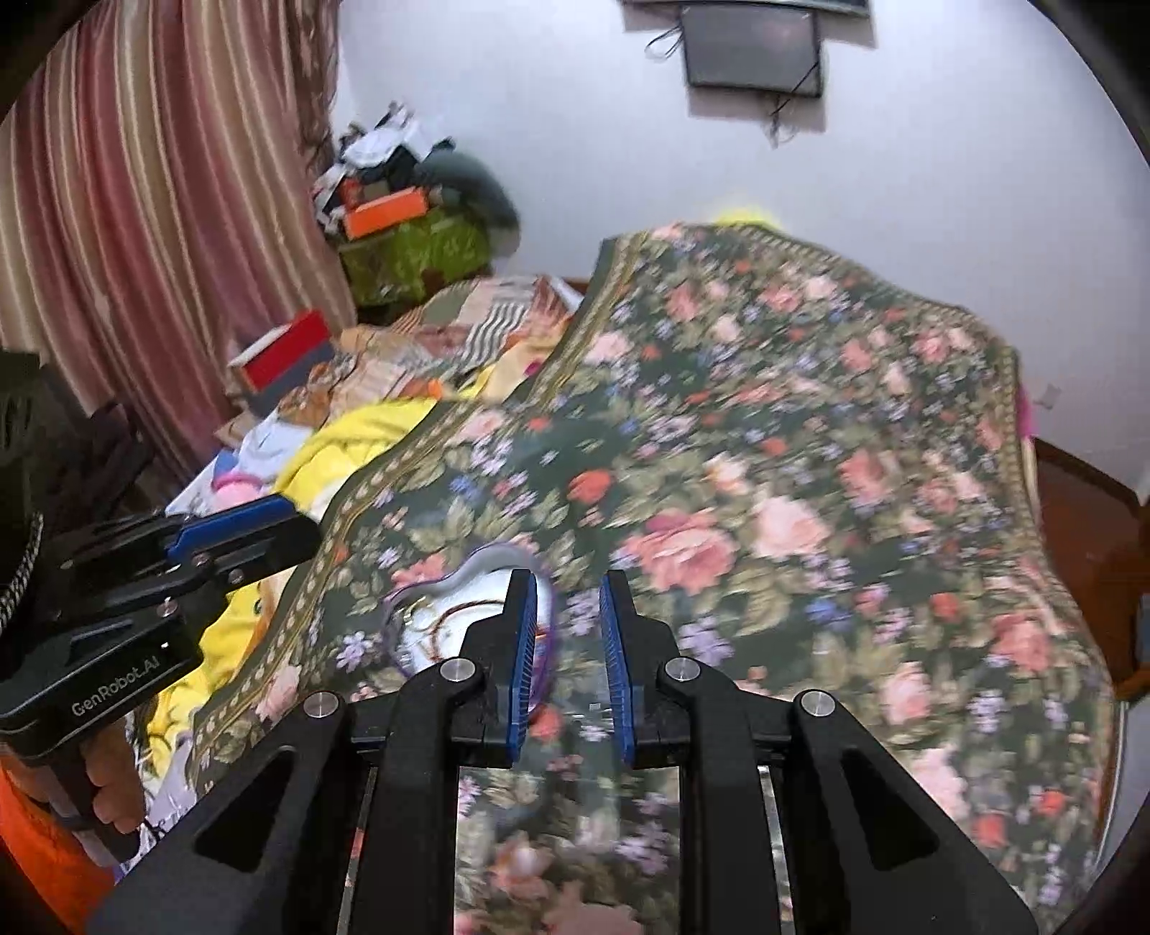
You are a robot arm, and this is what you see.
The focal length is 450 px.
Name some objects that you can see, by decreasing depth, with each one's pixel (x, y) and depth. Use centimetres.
orange box: [389, 211], 115.2 cm
yellow cloth: [748, 215], 108.1 cm
plaid blanket: [434, 349], 89.5 cm
red box: [268, 358], 89.1 cm
yellow cloth: [325, 461], 43.8 cm

